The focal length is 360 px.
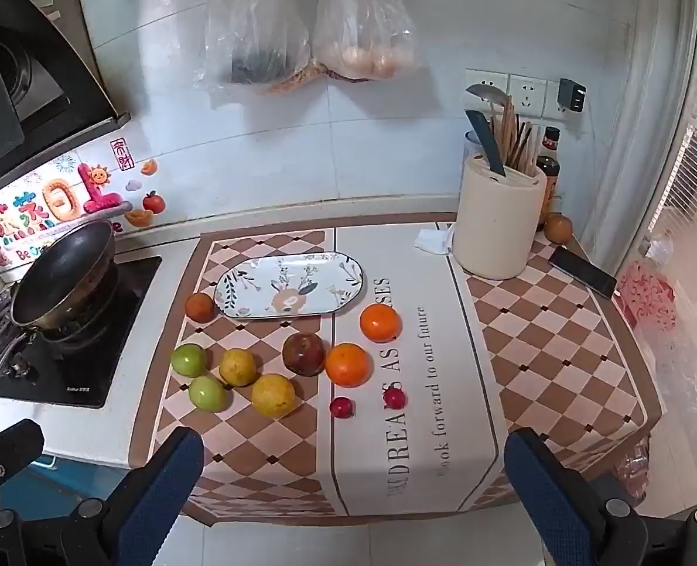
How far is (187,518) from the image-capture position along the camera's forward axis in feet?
3.33

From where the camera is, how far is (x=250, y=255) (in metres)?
0.76

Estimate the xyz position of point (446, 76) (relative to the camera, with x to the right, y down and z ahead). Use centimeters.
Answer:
(18.3, -40.5, 60.0)

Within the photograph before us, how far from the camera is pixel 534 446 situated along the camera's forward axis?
0.09 m

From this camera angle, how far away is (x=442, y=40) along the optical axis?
1.791 ft

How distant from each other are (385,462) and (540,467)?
1.306 feet

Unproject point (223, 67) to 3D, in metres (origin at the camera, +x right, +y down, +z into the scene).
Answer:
(-0.190, -0.339, 0.462)

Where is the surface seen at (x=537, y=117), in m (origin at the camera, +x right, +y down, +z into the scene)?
(0.395, -0.365, 0.636)

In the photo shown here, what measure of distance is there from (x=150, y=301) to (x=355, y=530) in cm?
93.2

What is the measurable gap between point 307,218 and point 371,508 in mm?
623

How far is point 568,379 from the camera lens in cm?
48.5

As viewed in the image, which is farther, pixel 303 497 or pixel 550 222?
pixel 550 222

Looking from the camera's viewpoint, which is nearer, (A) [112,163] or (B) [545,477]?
(B) [545,477]

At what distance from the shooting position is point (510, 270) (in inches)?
24.96

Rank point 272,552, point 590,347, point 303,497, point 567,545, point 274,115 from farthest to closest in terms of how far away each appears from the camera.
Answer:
point 272,552 > point 274,115 > point 590,347 > point 303,497 > point 567,545

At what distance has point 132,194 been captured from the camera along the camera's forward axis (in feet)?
2.45

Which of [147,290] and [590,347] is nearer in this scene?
[590,347]

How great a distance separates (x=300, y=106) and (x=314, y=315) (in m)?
0.41

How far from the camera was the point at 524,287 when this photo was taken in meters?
0.63

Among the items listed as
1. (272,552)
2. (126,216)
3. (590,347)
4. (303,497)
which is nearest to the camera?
(303,497)

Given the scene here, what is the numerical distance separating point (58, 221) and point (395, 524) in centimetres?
138.9

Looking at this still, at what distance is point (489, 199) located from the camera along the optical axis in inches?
21.72

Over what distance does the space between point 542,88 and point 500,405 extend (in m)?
0.62
